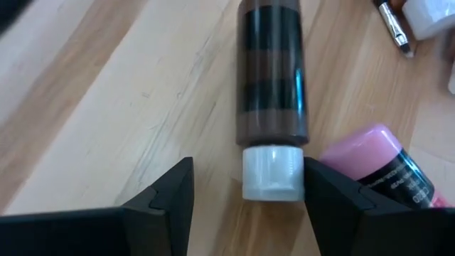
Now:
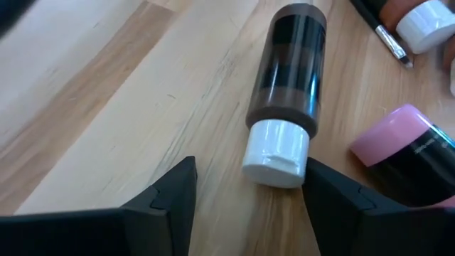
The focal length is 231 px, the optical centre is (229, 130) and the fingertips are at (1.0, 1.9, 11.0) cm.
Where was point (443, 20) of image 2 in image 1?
[453, 6]
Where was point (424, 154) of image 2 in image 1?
[390, 183]
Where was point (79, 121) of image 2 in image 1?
[51, 124]
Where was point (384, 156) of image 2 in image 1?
[357, 177]
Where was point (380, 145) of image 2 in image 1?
[352, 166]
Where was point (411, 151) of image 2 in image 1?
[380, 176]
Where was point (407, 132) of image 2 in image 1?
[376, 158]
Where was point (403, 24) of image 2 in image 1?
[410, 4]
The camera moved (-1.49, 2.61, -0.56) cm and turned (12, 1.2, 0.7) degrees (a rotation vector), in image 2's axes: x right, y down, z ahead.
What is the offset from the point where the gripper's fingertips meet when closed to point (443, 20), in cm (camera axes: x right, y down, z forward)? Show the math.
Same point in image 1: (453, 6)
Lens distortion: too large to triangulate
Estimated depth ~ 13.9 cm
Right of the camera = (x - centre x) * depth / focal length = (443 - 229) * 13.9 / 231 = 12.9 cm
Down from the camera = (y - centre y) * depth / focal length = (20 - 130) * 13.9 / 231 = -6.6 cm
Offset = (right, down, depth) - fingertips = (12.9, -6.6, 13.9) - (1.0, 1.9, 11.0) = (11.9, -8.5, 2.9) cm
Would closing now pinch that exact spot? no
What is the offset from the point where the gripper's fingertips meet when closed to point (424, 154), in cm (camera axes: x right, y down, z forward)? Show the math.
Same point in image 1: (390, 183)
Lens distortion: small
Without the rotation = (390, 183) rotated by (-12, -1.2, -0.7) degrees = (395, 234)
Disparity in y = 234 - 154 = 80 px
Pixels from centre = 234 - 130 = 104 px
Depth = (focal length * move down - pixels from centre * move ahead) / disparity = (231 * 2.61 - 104 * (-0.56)) / 80 = (602.91 - (-58.24)) / 80 = 661.15 / 80 = 8.3 cm
Right of the camera = (x - centre x) * depth / focal length = (424 - 229) * 8.3 / 231 = 7.0 cm
Down from the camera = (y - centre y) * depth / focal length = (154 - 130) * 8.3 / 231 = 0.9 cm
Offset = (right, down, depth) - fingertips = (7.0, 0.9, 8.3) - (1.0, 1.9, 11.0) = (6.0, -1.0, -2.7) cm
Would closing now pinch that exact spot? no
